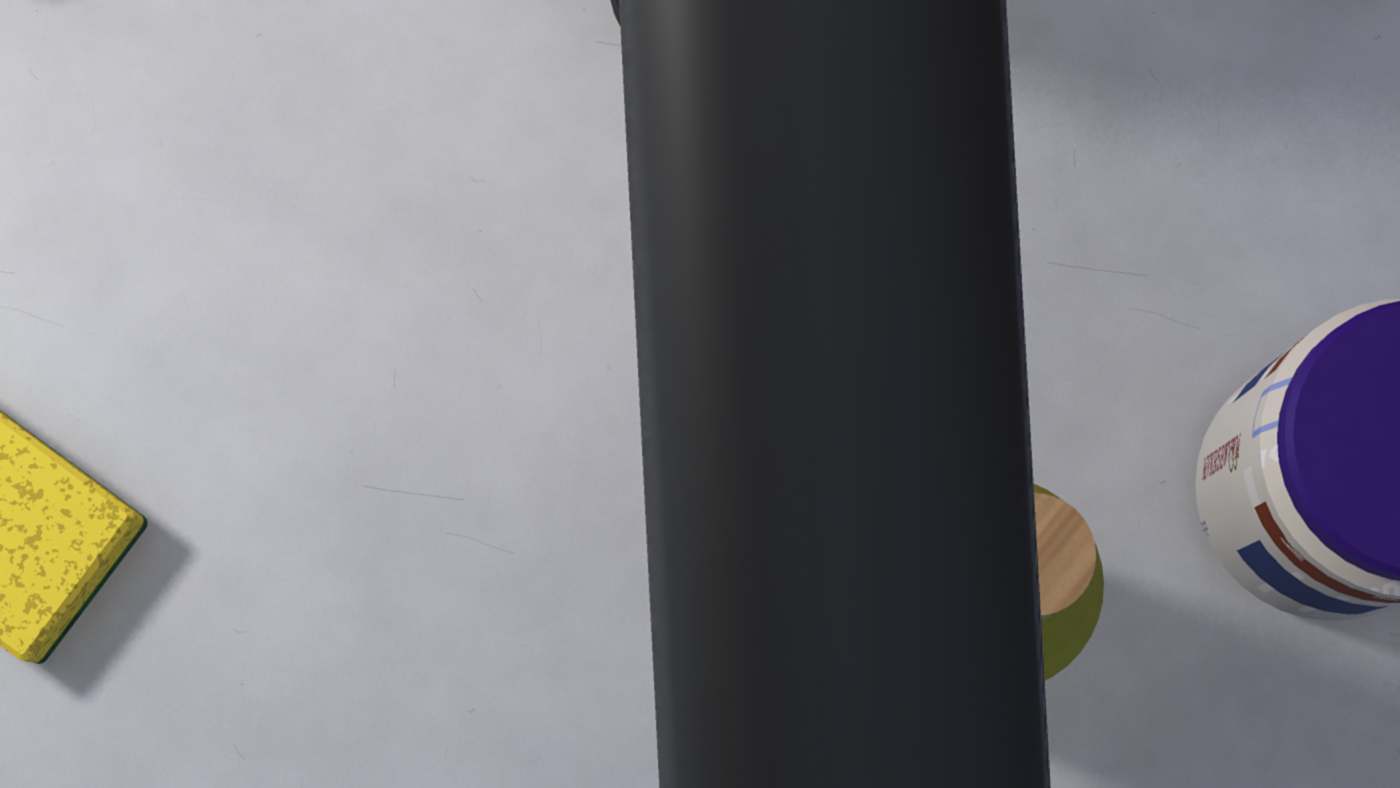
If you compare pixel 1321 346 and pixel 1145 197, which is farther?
pixel 1145 197

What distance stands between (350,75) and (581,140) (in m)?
0.081

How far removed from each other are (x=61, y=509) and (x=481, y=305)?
151 millimetres

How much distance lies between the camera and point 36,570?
881mm

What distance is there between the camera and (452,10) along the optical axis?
3.059 feet

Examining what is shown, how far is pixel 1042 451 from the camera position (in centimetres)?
91.0

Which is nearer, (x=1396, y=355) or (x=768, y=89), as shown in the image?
(x=768, y=89)

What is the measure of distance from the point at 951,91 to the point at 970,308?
2.3cm

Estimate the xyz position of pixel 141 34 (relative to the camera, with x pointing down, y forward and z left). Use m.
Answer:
(-0.121, 0.932, 0.188)

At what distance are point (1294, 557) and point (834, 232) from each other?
21.58 inches

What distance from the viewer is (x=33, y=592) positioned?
88.0 centimetres

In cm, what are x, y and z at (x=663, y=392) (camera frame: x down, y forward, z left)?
(0.0, 29.9, 0.4)

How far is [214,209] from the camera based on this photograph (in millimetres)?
923

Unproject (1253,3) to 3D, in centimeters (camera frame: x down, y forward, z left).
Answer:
(-13.2, 93.2, -18.7)

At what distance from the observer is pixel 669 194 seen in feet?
0.976

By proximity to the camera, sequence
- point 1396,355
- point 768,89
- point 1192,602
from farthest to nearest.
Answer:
point 1192,602, point 1396,355, point 768,89

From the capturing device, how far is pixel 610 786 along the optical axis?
89.5 centimetres

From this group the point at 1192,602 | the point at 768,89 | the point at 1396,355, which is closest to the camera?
the point at 768,89

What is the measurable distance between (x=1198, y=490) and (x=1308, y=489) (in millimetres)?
124

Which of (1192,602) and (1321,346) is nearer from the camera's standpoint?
(1321,346)

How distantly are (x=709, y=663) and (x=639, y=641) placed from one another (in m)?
0.611

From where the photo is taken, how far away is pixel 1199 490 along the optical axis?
89.5 centimetres

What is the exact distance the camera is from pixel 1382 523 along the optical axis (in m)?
0.773
